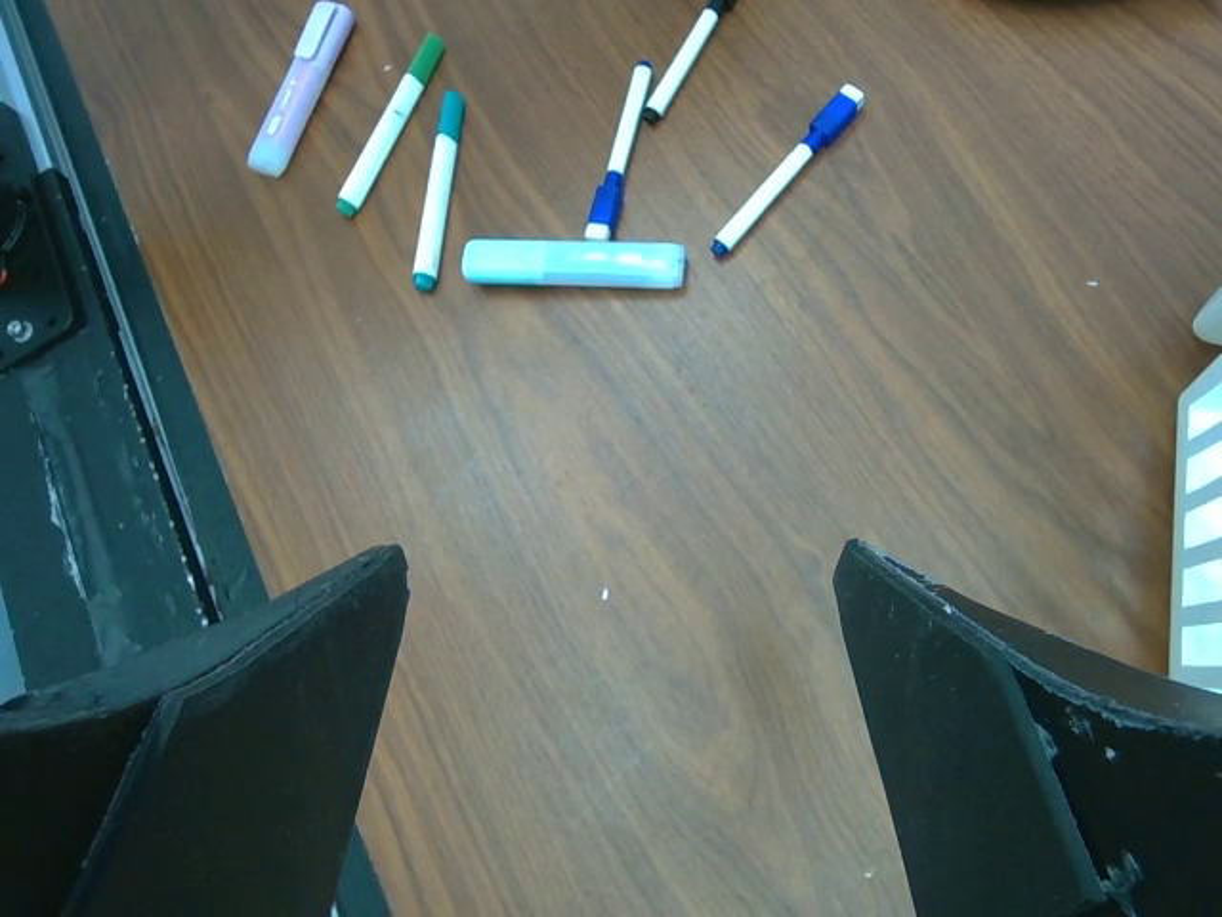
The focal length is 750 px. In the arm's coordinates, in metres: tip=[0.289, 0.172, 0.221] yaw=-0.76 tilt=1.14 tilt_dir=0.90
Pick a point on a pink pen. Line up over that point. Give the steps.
Pink pen: at (277, 128)
Where the gripper would land: (711, 620)
Error right in the picture ~ -0.253 m
Error up in the picture ~ 0.294 m
Picture right, in the arm's axes = (cos(yaw), sin(yaw)) = (cos(-0.76), sin(-0.76)) = (0.725, -0.689)
Picture up, in the arm's axes = (-sin(yaw), cos(yaw)) = (0.689, 0.725)
Move = error right * picture right + error up * picture up = -0.253 * (0.725, -0.689) + 0.294 * (0.689, 0.725) = (0.019, 0.387) m
Goal = tip + move = (0.289, 0.172) + (0.019, 0.387) = (0.308, 0.559) m
Distance to move = sqrt(0.019**2 + 0.387**2) = 0.387 m
Lined up before moving (within 0.02 m)? 0.387 >= 0.02, so no
